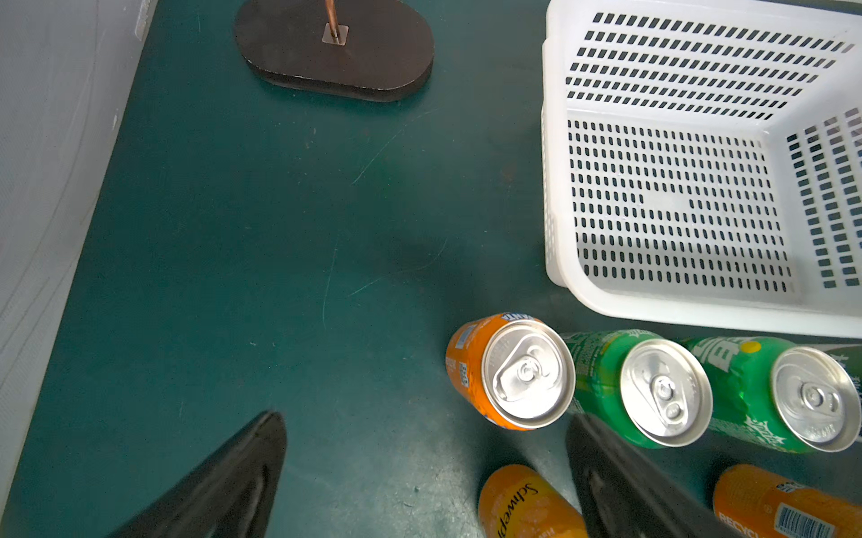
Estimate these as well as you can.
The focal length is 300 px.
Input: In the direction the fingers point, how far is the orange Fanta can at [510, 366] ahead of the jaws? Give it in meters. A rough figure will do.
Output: Approximately 0.06 m.
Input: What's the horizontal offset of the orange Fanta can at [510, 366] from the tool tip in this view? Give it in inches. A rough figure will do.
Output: Estimate: 2 in to the right.
